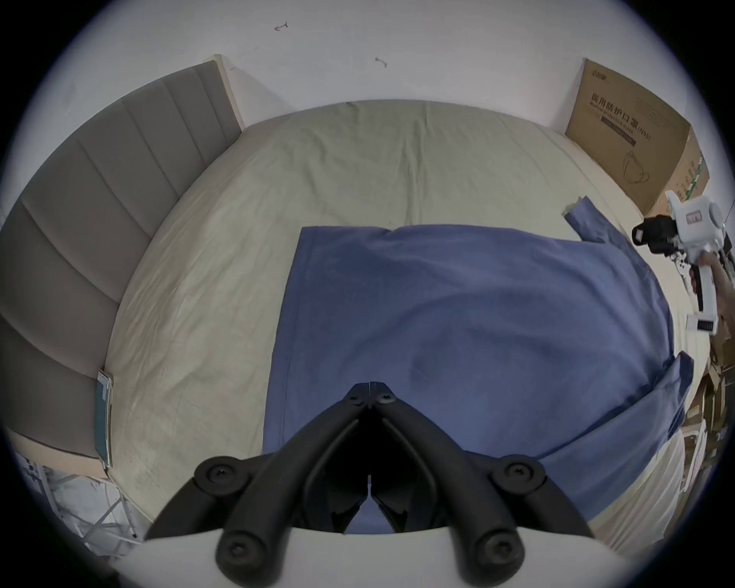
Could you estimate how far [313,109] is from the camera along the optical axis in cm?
59.5

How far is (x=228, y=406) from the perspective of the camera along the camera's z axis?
0.16 metres

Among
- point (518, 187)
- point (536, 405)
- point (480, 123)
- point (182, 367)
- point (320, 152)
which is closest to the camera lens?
point (536, 405)

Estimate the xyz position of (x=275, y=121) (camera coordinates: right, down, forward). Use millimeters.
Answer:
(-338, -638, 585)

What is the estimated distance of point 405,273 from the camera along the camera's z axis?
213 mm

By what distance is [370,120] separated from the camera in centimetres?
45.6

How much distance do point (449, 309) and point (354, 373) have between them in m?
0.10

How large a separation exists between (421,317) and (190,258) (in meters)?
0.33

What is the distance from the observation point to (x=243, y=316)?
0.20m

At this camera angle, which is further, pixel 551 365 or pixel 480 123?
pixel 480 123

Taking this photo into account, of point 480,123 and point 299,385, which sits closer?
point 299,385

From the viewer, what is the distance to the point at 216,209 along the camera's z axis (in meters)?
0.31

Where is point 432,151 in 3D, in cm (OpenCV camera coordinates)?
(12.2, -27.3, 34.3)

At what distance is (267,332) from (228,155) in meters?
0.61

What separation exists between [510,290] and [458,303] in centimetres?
6.5

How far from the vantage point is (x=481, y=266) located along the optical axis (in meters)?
0.21

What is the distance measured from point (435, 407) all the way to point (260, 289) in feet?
0.67

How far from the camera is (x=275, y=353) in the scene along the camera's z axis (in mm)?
183

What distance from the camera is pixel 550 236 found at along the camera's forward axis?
23.0 centimetres

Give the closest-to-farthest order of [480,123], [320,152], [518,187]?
1. [518,187]
2. [320,152]
3. [480,123]

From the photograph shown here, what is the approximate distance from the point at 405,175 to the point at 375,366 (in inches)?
10.99

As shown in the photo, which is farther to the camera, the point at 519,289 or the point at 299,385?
the point at 519,289

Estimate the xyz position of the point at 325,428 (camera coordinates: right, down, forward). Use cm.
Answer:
(-1.5, 4.9, 6.9)
